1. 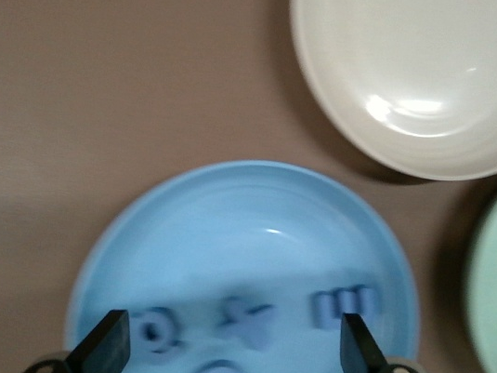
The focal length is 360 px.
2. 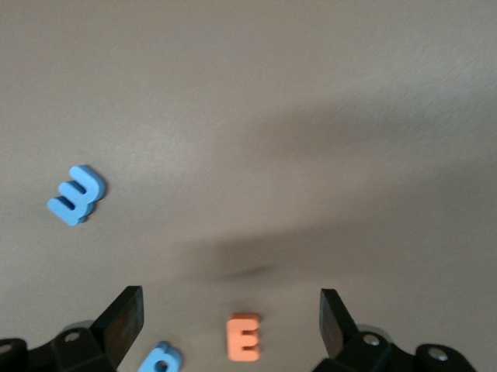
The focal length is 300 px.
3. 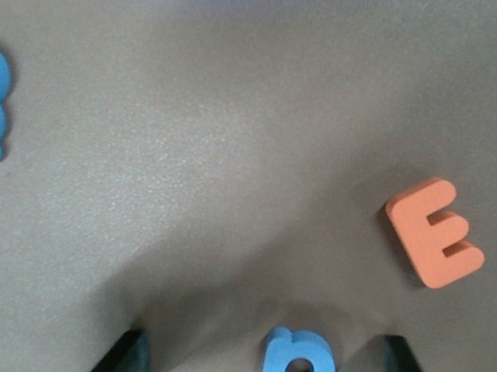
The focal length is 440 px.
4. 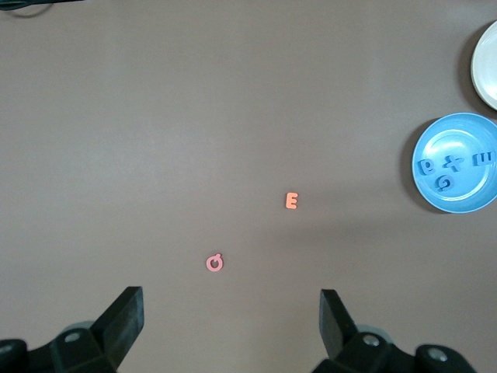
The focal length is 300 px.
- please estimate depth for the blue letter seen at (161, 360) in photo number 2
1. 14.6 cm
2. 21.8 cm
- 2
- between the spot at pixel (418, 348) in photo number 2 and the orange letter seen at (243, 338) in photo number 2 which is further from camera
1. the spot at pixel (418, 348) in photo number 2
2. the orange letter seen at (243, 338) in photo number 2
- 2
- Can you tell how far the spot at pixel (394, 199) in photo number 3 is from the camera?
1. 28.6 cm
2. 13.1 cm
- 2
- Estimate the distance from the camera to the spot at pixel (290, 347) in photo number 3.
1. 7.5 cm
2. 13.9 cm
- 2
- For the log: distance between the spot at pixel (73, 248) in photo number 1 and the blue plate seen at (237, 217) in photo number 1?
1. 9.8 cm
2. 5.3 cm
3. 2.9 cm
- 1
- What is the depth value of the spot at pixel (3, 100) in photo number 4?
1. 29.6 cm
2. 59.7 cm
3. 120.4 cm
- 2
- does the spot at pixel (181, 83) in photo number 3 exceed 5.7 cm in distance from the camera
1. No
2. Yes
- 2
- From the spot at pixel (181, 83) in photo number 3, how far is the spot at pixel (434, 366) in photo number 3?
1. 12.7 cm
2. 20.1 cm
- 1
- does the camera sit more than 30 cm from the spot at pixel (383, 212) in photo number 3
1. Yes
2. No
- 2
